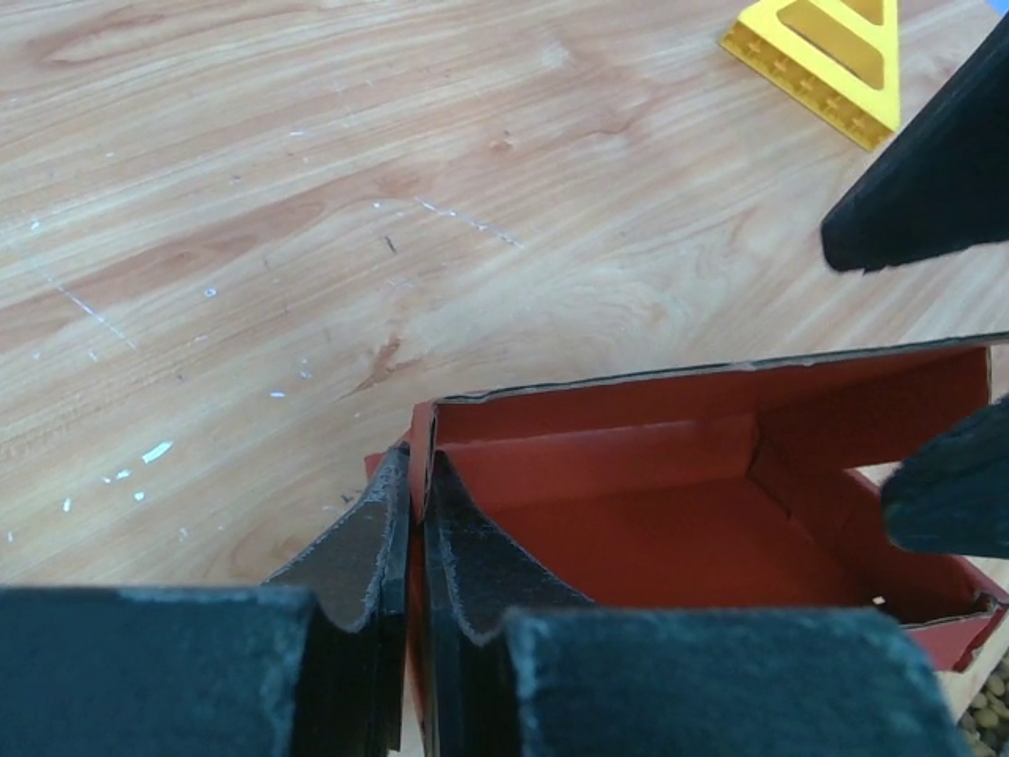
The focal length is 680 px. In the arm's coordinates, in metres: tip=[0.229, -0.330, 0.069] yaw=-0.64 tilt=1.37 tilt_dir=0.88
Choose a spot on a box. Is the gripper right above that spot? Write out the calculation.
Box: pixel (670, 480)
Going straight down, the gripper lands at: (370, 531)
Gap right in the picture ≈ 0.086 m
Gap up in the picture ≈ 0.015 m
Picture right, in the arm's axes = (cos(yaw), sin(yaw)) = (cos(-0.64), sin(-0.64)) = (0.802, -0.597)
Picture up, in the arm's axes = (-sin(yaw), cos(yaw)) = (0.597, 0.802)
Move = gap right × picture right + gap up × picture up = 0.086 × (0.802, -0.597) + 0.015 × (0.597, 0.802) = (0.078, -0.039) m
Target = tip + move = (0.229, -0.330) + (0.078, -0.039) = (0.307, -0.369) m
Distance to move = √(0.078² + (-0.039)²) = 0.087 m
Lined up (within 0.02 m)? 0.087 ≥ 0.02, so no
